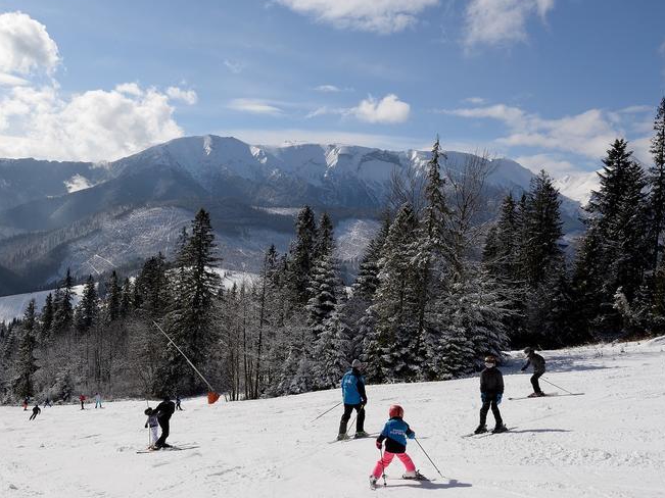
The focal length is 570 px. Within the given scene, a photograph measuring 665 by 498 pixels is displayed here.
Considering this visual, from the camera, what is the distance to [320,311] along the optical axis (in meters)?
39.1

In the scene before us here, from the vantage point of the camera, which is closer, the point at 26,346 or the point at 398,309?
the point at 398,309

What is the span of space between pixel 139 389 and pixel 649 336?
44.5 m

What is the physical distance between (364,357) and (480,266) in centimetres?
864

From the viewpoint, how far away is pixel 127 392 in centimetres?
6039

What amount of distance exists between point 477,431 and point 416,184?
22574 mm

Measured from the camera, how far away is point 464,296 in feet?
95.7

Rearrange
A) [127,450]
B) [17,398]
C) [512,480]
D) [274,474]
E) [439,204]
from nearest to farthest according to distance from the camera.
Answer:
1. [512,480]
2. [274,474]
3. [127,450]
4. [439,204]
5. [17,398]

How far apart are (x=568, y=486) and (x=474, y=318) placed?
63.0 ft

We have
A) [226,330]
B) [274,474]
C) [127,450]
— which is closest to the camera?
[274,474]

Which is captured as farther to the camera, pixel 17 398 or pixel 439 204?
pixel 17 398

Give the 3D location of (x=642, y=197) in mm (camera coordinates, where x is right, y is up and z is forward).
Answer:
(23251, 3954, 46658)

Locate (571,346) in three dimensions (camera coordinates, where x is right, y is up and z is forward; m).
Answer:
(16.57, -6.84, 42.78)

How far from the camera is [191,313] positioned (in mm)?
45753

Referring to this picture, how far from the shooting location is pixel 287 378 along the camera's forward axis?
3937 cm

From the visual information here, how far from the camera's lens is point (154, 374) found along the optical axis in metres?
46.8

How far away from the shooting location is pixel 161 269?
68.3m

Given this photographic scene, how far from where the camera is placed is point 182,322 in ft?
150

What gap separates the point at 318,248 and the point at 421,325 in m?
19.5

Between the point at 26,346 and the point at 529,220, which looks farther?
the point at 26,346

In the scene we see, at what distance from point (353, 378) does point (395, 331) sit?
703 inches

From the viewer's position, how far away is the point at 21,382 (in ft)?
221

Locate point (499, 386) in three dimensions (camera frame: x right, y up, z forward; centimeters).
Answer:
(370, -310, 1355)
